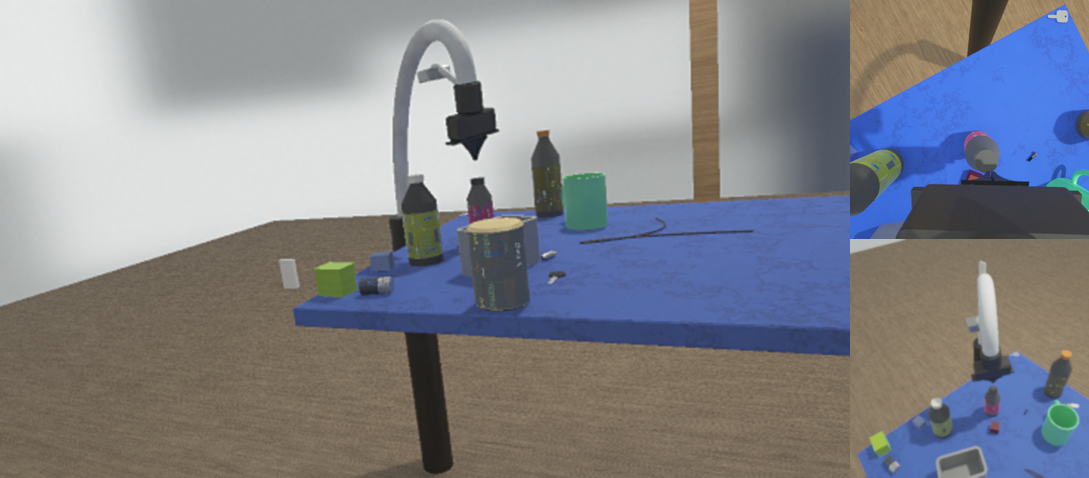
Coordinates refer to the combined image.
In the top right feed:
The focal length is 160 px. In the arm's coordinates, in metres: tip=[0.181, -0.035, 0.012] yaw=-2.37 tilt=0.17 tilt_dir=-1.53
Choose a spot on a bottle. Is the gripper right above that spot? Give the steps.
Bottle: pixel (981, 151)
Going straight down, the gripper lands at: (985, 163)
Error right in the image ~ -0.005 m
Error up in the image ~ 0.016 m
Image right, in the arm's axes = (cos(yaw), sin(yaw)) = (cos(-2.37), sin(-2.37)) = (-0.717, -0.697)
Image up, in the arm's axes = (-sin(yaw), cos(yaw)) = (0.697, -0.717)
Move = error right * image right + error up * image up = -0.005 * (-0.717, -0.697) + 0.016 * (0.697, -0.717) = (0.015, -0.008) m
Goal = tip + move = (0.181, -0.035) + (0.015, -0.008) = (0.196, -0.043) m
Distance to move = sqrt(0.015**2 + (-0.008)**2) = 0.017 m
Lined up (within 0.02 m)? 0.017 < 0.02, so yes
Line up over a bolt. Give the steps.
Bolt: pixel (1032, 156)
Going straight down, the gripper lands at: (985, 163)
Error right in the image ~ 0.117 m
Error up in the image ~ -0.025 m (as if seen from straight overhead; perspective puts the point's pixel above the landing spot)
Image right, in the arm's axes = (cos(yaw), sin(yaw)) = (cos(-2.37), sin(-2.37)) = (-0.717, -0.697)
Image up, in the arm's axes = (-sin(yaw), cos(yaw)) = (0.697, -0.717)
Move = error right * image right + error up * image up = 0.117 * (-0.717, -0.697) + (-0.025) * (0.697, -0.717) = (-0.101, -0.064) m
Goal = tip + move = (0.181, -0.035) + (-0.101, -0.064) = (0.080, -0.099) m
Distance to move = sqrt((-0.101)**2 + (-0.064)**2) = 0.120 m
Lined up before moving (within 0.02 m)? 0.120 >= 0.02, so no
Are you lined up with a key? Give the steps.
Key: pixel (1059, 16)
Going straight down, the gripper lands at: (985, 163)
Error right in the image ~ 0.169 m
Error up in the image ~ 0.267 m
Image right, in the arm's axes = (cos(yaw), sin(yaw)) = (cos(-2.37), sin(-2.37)) = (-0.717, -0.697)
Image up, in the arm's axes = (-sin(yaw), cos(yaw)) = (0.697, -0.717)
Move = error right * image right + error up * image up = 0.169 * (-0.717, -0.697) + 0.267 * (0.697, -0.717) = (0.065, -0.309) m
Goal = tip + move = (0.181, -0.035) + (0.065, -0.309) = (0.246, -0.344) m
Distance to move = sqrt(0.065**2 + (-0.309)**2) = 0.316 m
Lined up (within 0.02 m)? 0.316 >= 0.02, so no
